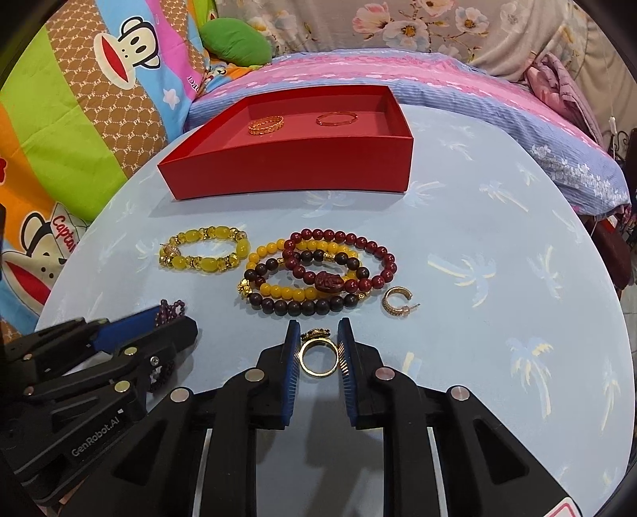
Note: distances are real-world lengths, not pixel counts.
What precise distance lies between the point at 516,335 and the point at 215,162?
0.26 m

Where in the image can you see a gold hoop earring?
[395,303]

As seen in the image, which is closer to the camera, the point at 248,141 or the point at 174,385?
the point at 174,385

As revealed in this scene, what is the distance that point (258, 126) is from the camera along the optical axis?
339 mm

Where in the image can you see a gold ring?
(318,358)

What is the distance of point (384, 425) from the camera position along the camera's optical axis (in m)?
0.07

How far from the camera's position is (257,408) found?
65mm

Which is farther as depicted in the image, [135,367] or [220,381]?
[220,381]

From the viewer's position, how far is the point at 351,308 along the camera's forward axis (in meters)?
0.14

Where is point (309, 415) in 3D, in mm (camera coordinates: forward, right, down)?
(104, -5, 72)

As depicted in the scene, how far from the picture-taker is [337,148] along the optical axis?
0.552 feet

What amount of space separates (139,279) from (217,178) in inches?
4.57

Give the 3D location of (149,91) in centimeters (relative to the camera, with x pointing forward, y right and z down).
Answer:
(31.7, -35.4, -36.5)

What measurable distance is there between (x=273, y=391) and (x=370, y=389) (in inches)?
1.25

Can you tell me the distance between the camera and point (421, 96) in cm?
36.4

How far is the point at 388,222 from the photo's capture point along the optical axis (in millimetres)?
174

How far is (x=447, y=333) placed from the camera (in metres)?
0.12

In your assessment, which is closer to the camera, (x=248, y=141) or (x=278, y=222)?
(x=278, y=222)

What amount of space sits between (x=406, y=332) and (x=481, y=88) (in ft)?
2.32
